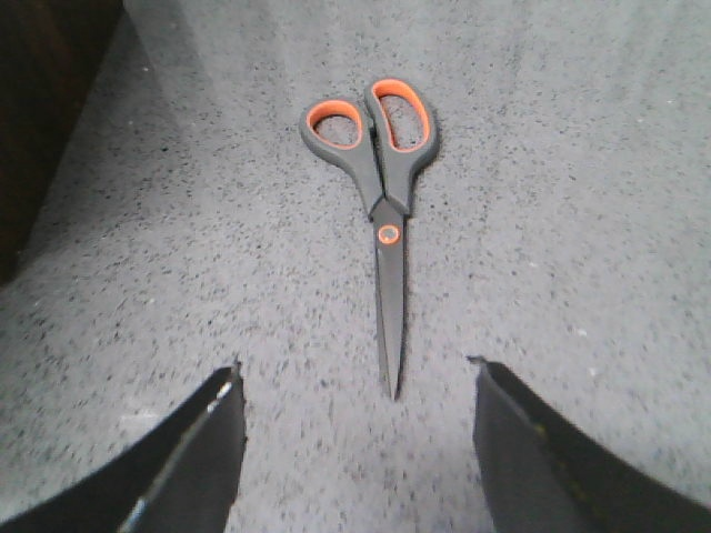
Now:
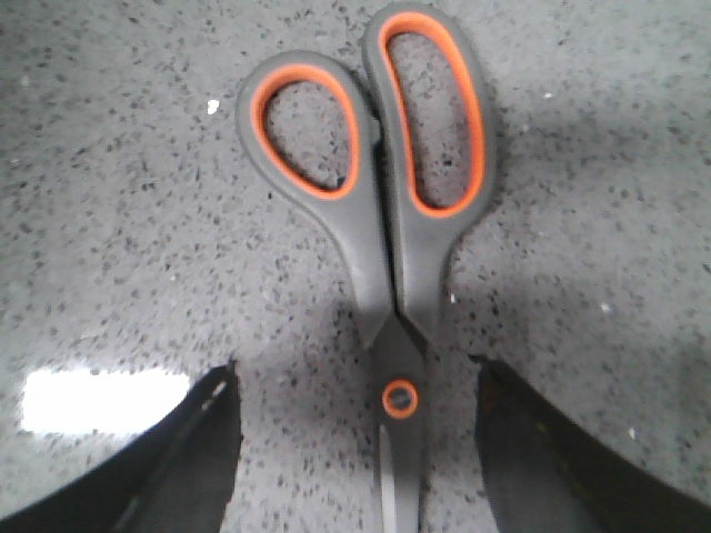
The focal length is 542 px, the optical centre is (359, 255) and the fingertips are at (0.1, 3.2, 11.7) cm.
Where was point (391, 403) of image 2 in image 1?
[383, 236]
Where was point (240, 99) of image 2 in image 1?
[301, 120]
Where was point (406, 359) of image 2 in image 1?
[391, 217]
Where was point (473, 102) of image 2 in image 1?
[423, 111]
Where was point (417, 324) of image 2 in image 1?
[396, 197]
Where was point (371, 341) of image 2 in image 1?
[371, 210]
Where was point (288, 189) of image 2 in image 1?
[325, 147]
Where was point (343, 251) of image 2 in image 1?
[354, 172]
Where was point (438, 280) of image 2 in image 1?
[407, 178]
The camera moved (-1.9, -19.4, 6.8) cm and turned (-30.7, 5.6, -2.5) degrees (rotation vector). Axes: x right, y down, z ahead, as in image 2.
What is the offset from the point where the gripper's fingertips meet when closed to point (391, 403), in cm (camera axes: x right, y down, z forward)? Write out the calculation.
Match in image 1: (383, 236)
Lens distortion: small
Without the rotation = (383, 236) rotated by (30.7, -5.6, 2.5) degrees = (336, -93)
Disparity in y = -93 - 403 = -496 px
Pixels from centre = -93 - 255 = -348 px
Depth = (focal length * move down - pixels from centre * move ahead) / disparity = (542 * (-19.4) - (-348) * 6.8) / (-496) = (-10514.8 - (-2366.4)) / (-496) = -8148.4 / (-496) = 16.4 cm
Right of the camera = (x - centre x) * depth / focal length = (391 - 359) * 16.4 / 542 = 1.0 cm
Down from the camera = (y - centre y) * depth / focal length = (403 - 255) * 16.4 / 542 = 4.5 cm
From the fingertips = (right, down, depth) - fingertips = (1.0, 4.5, 16.4) - (0.1, 3.2, 11.7) = (0.9, 1.3, 4.7) cm
Between the fingers? no
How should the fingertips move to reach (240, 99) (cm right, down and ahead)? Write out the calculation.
Match in image 1: (301, 120)
Lens distortion: small
Without the rotation = (301, 120) rotated by (30.7, -5.6, 2.5) degrees = (230, -294)
Disparity in y = -294 - 99 = -393 px
Pixels from centre = -294 - 255 = -549 px
Depth = (focal length * move down - pixels from centre * move ahead) / disparity = (542 * (-19.4) - (-549) * 6.8) / (-393) = (-10514.8 - (-3733.2)) / (-393) = -6781.6 / (-393) = 17.3 cm
Right of the camera = (x - centre x) * depth / focal length = (240 - 359) * 17.3 / 542 = -3.8 cm
Down from the camera = (y - centre y) * depth / focal length = (99 - 255) * 17.3 / 542 = -5.0 cm
From the fingertips = (right, down, depth) - fingertips = (-3.8, -5.0, 17.3) - (0.1, 3.2, 11.7) = (-3.9, -8.2, 5.6) cm
Between the fingers? no
